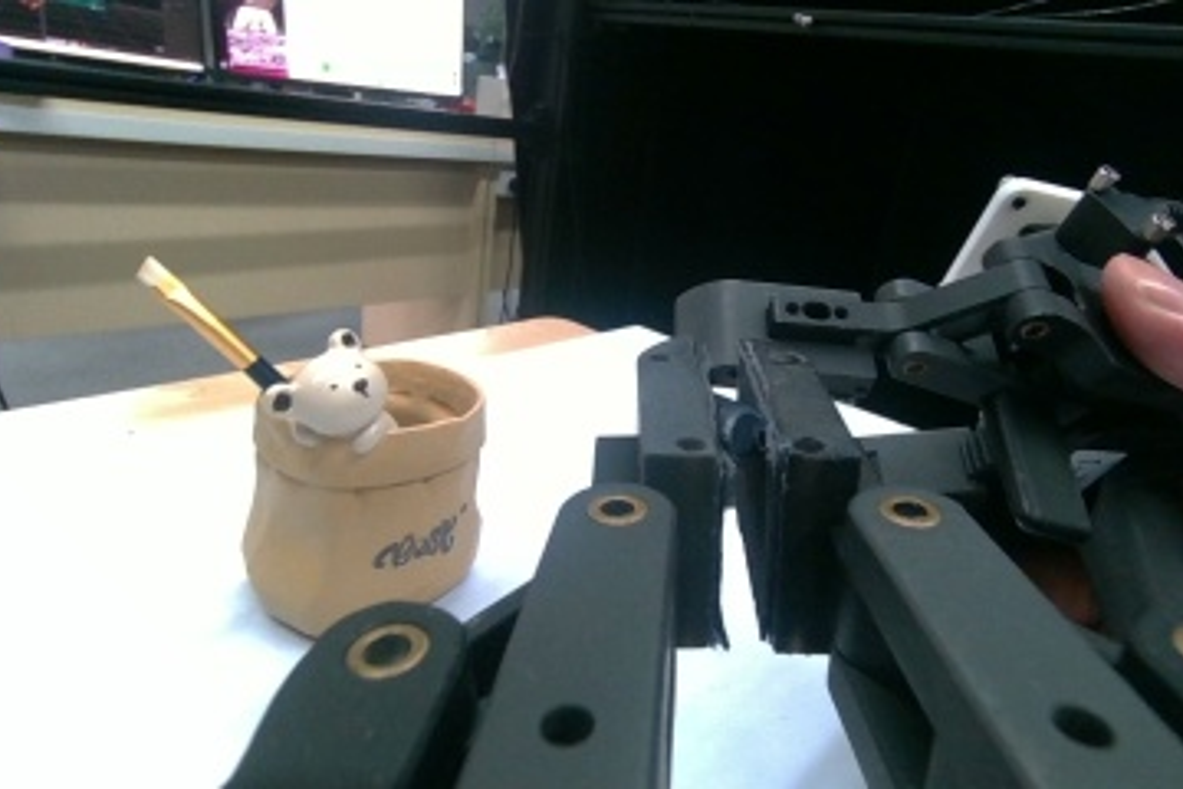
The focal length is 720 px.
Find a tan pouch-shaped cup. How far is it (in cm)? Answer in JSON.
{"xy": [363, 521], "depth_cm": 23.1}
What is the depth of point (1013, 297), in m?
0.136
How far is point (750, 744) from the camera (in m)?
0.232
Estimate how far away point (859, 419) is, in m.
0.507
